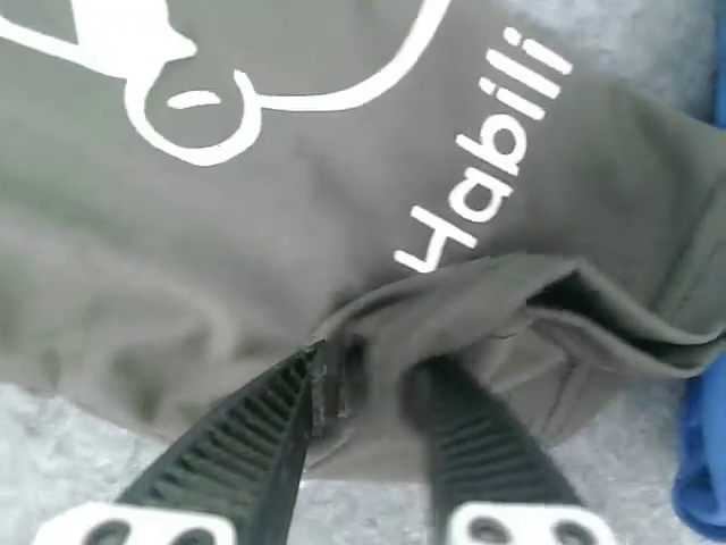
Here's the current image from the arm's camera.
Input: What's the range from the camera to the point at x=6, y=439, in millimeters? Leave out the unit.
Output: 156
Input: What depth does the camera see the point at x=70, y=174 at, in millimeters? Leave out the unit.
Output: 125
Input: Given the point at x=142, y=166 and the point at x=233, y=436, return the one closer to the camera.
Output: point at x=233, y=436
